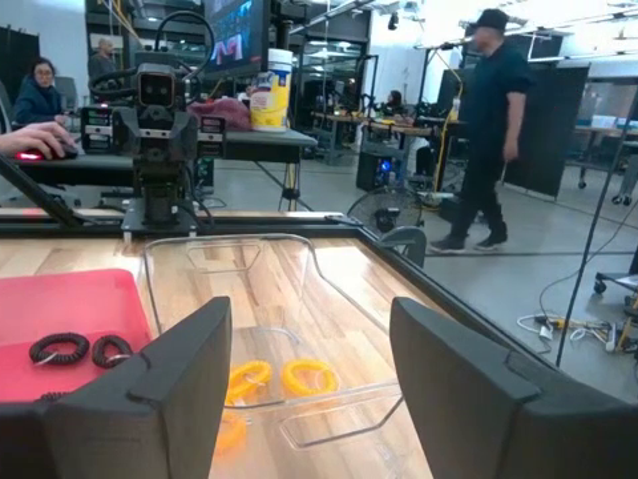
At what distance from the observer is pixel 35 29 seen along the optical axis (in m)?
4.15

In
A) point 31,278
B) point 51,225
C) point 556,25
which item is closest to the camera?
point 31,278

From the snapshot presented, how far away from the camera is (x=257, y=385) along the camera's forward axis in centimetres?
37.5

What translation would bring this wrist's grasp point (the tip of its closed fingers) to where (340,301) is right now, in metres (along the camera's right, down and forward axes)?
(0.028, 0.062, 0.463)

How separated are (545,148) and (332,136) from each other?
249.6cm

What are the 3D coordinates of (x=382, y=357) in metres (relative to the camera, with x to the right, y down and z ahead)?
(0.064, 0.123, 0.457)

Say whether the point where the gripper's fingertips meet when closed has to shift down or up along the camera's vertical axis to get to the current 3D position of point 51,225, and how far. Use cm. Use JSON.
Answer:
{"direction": "up", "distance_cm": 4.3}

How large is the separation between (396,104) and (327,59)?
1.08 metres

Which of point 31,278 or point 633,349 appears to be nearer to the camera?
point 31,278

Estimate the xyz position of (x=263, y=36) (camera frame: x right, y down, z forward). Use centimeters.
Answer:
(-12.9, -46.6, 98.4)

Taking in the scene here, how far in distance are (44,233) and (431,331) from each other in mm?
735

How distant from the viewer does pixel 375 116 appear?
5.01 meters

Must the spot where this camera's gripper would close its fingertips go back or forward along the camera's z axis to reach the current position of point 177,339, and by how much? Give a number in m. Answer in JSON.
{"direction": "back", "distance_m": 0.033}

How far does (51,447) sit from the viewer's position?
3.3 centimetres

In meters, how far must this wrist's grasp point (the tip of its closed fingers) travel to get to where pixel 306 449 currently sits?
0.26

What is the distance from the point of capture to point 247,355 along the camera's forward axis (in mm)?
426

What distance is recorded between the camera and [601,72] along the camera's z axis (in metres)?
5.05

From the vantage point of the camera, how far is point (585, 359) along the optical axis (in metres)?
2.21

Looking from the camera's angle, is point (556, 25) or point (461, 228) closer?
point (461, 228)

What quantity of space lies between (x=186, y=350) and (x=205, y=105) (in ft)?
3.50

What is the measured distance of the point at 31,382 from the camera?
13.40 inches

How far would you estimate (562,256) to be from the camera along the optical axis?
12.308 ft

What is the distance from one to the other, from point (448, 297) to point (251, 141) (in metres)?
0.65

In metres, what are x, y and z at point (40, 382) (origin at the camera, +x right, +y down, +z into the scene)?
(-0.238, 0.122, 0.342)

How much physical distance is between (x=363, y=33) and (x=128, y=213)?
528.1 cm

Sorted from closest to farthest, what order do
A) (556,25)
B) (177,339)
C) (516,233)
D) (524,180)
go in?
(177,339), (516,233), (556,25), (524,180)

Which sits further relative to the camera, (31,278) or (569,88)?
(569,88)
